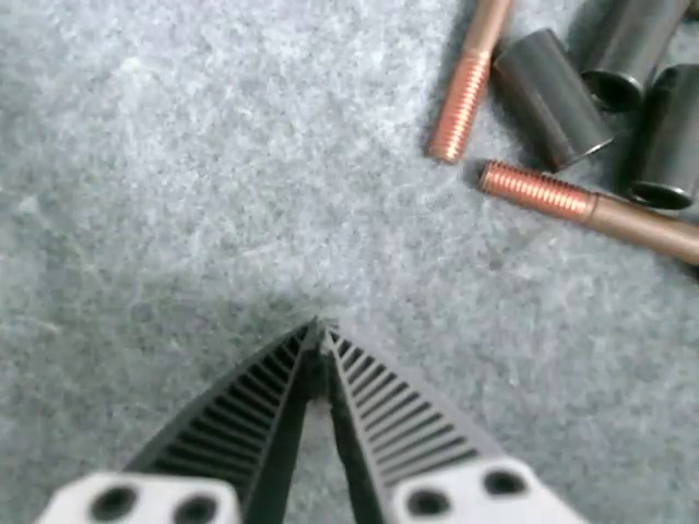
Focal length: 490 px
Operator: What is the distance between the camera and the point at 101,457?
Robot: Close to 13.0cm.
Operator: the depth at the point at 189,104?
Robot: The camera is 13.6cm from the point at 189,104.
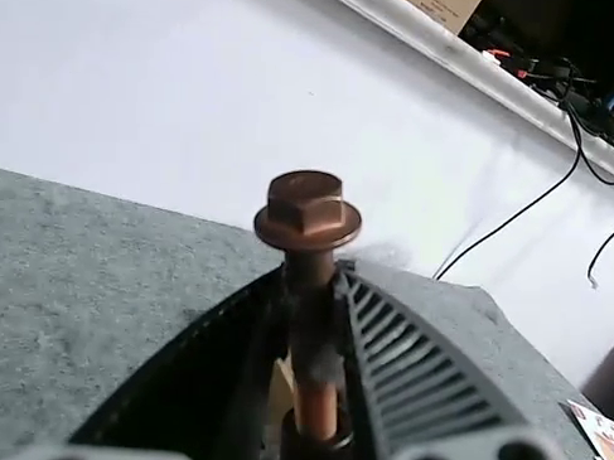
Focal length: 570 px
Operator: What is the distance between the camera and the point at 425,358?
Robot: Close to 9.6cm.
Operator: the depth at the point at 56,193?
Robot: The camera is 44.7cm from the point at 56,193.
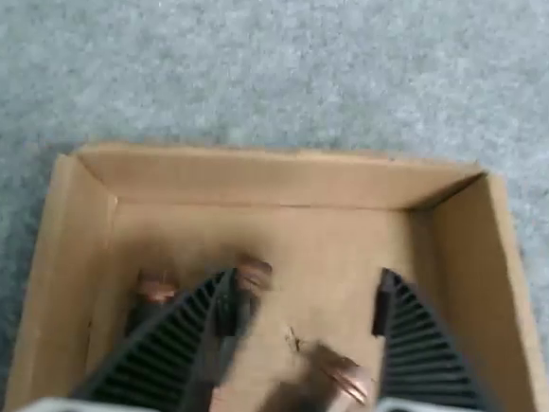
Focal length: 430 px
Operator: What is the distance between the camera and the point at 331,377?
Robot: Close to 15.8cm.
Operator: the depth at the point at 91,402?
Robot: The camera is 7.7cm from the point at 91,402.
